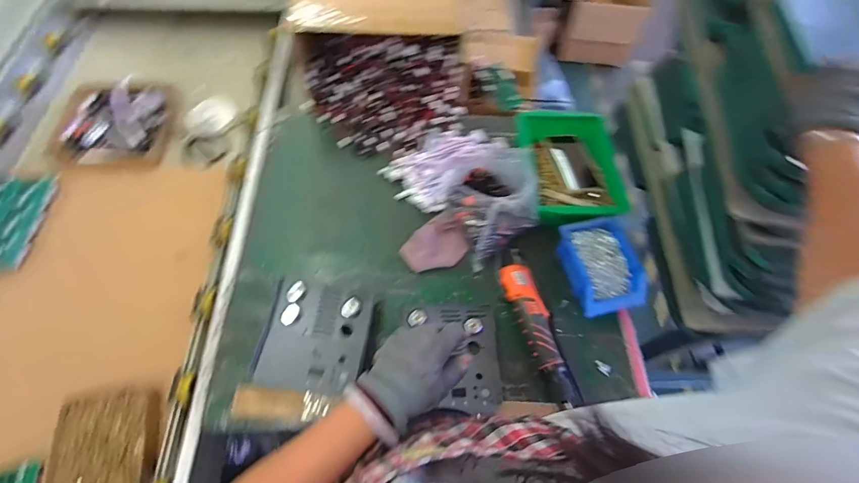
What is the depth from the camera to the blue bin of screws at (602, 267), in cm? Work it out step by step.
Edges: (584, 221), (621, 310)
True span across the line of sight: about 17.0 cm
Span in pixels = sqrt((621 - 584)^2 + (310 - 221)^2) = 96 px
Focal length: about 400 px
Depth = focal length * true span / span in pixels = 400 * 17.0 / 96 = 70.8 cm
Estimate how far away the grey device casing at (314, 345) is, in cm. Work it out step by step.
Edges: (321, 283), (302, 392)
True span across the line of sight: about 17.8 cm
Span in pixels = sqrt((321 - 302)^2 + (392 - 283)^2) = 111 px
Depth = focal length * true span / span in pixels = 400 * 17.8 / 111 = 64.1 cm
